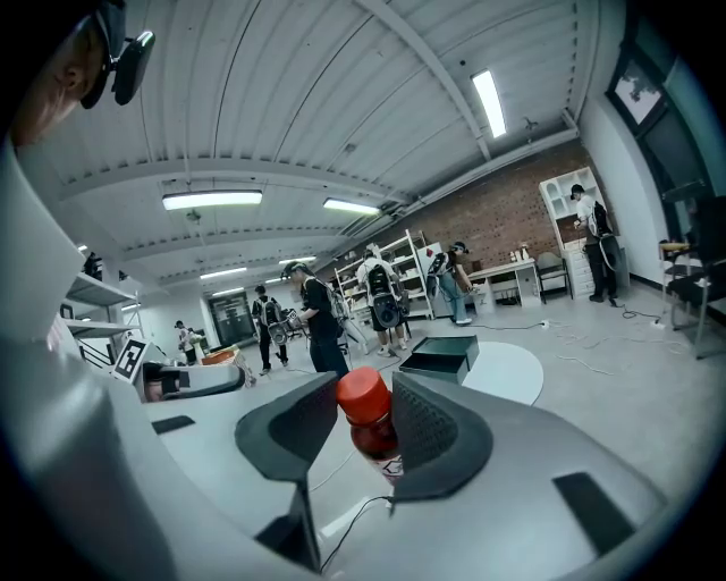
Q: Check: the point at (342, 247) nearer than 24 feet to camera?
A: Yes
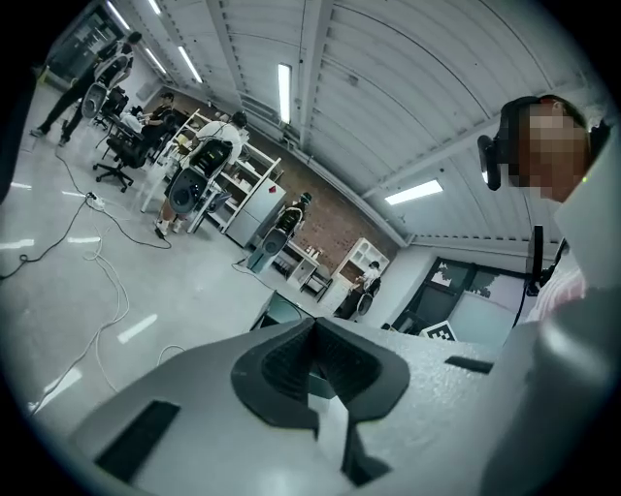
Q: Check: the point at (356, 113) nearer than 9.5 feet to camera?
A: Yes
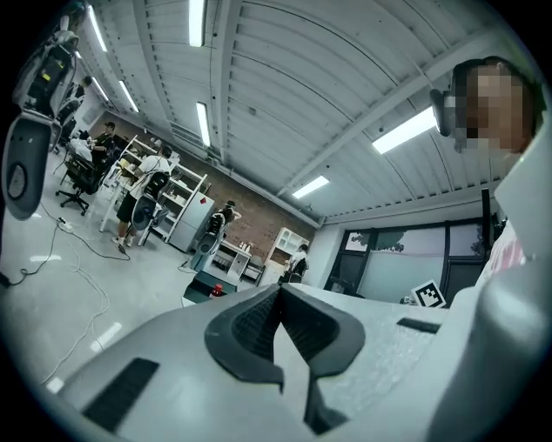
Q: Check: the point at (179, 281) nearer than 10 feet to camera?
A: Yes
